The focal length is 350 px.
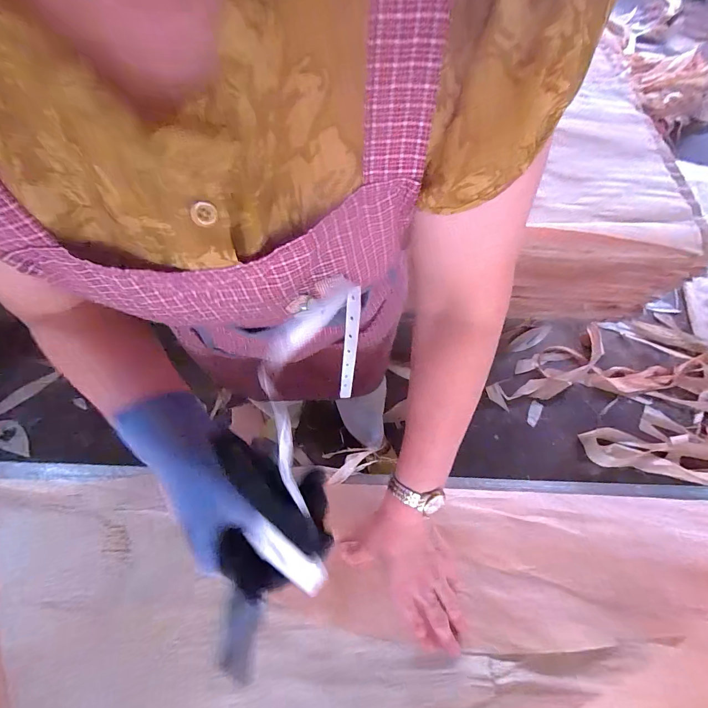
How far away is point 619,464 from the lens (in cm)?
124.8

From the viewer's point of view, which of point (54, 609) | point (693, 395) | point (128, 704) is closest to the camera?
point (128, 704)

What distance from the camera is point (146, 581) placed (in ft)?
1.343

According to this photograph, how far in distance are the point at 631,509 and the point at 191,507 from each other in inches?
21.69

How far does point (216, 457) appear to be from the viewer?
254 millimetres

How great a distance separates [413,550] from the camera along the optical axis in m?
0.372

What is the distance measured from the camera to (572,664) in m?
0.393

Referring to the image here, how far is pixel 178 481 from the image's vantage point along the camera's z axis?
26.1 centimetres

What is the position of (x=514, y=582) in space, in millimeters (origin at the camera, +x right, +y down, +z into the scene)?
(197, 280, 435)

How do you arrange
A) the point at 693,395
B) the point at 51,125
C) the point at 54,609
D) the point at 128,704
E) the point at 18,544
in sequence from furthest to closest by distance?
the point at 693,395, the point at 18,544, the point at 54,609, the point at 128,704, the point at 51,125

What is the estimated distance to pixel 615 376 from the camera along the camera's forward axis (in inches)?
57.07

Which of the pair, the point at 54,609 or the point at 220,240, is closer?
the point at 220,240

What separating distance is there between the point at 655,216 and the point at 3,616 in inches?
54.74

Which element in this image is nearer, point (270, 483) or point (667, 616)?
point (270, 483)

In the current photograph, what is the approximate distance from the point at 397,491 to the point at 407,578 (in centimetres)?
9.9

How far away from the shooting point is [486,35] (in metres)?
0.147

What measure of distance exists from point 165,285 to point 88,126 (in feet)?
0.297

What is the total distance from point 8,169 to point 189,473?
203 mm

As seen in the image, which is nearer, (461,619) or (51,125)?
(51,125)

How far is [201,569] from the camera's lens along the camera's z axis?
0.775 feet

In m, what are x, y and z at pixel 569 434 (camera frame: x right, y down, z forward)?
(0.802, 0.298, 1.323)

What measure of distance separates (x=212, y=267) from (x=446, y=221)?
16.7 cm

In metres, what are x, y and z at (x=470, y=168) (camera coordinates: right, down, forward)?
(0.060, -0.096, 0.184)
